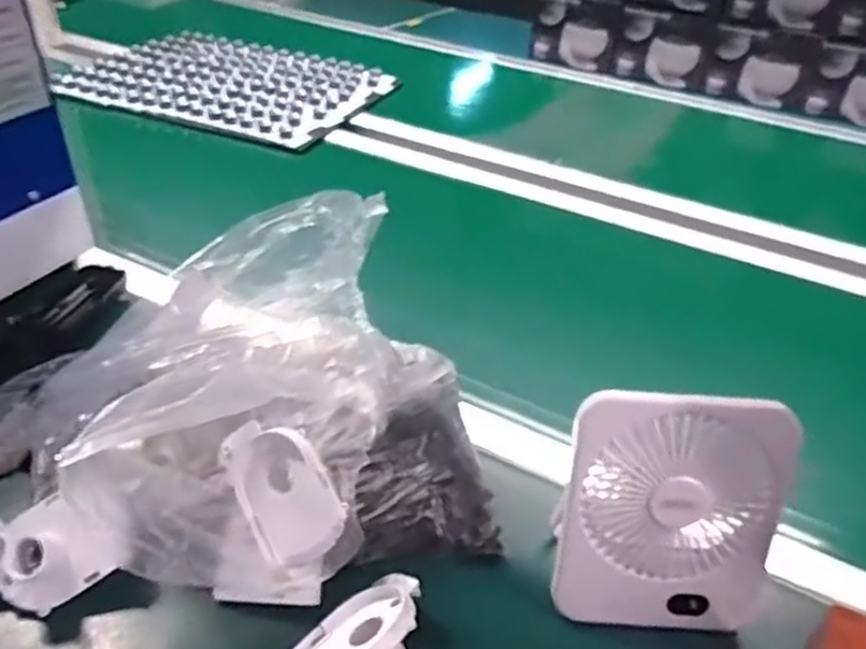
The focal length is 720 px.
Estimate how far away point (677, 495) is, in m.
0.44
